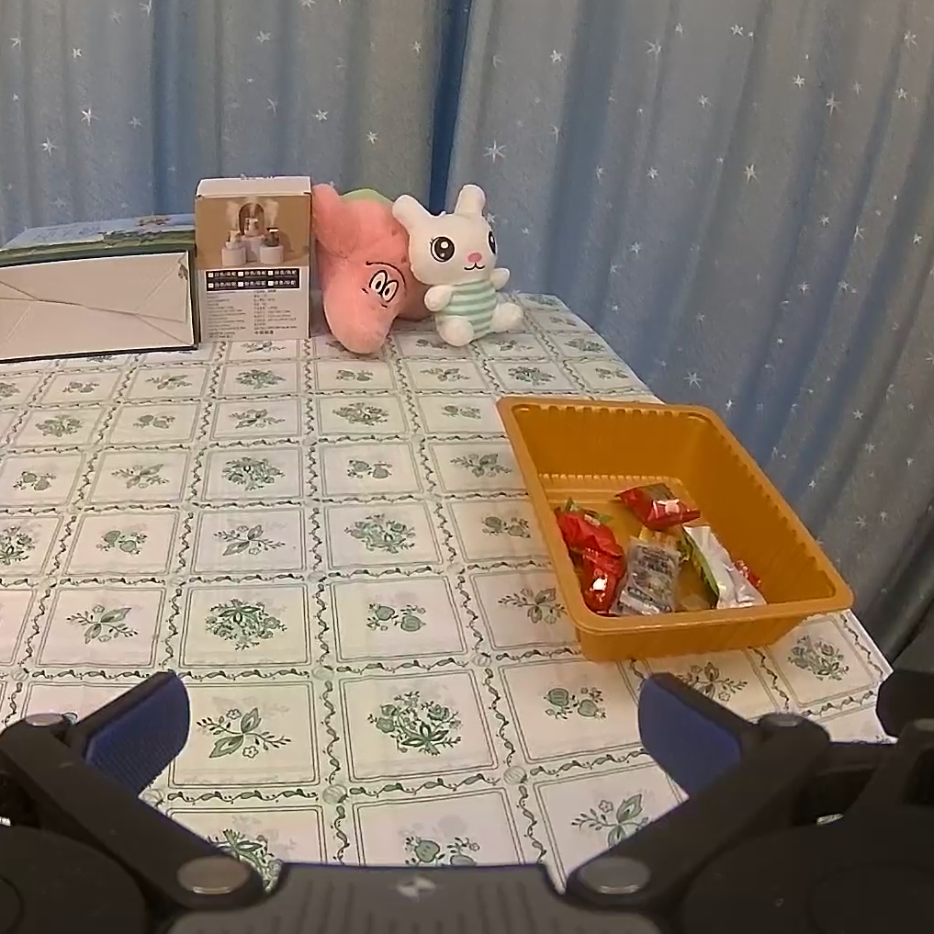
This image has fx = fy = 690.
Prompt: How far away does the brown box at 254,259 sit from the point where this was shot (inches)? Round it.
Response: Approx. 29 in

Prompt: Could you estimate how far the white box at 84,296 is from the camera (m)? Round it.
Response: Approx. 0.69 m

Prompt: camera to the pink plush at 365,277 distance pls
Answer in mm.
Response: Approx. 766 mm

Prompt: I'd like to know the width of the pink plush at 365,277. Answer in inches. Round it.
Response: Approx. 4 in

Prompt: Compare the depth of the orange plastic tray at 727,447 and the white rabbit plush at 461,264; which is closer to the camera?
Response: The orange plastic tray

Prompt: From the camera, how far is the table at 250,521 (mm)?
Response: Approx. 524 mm

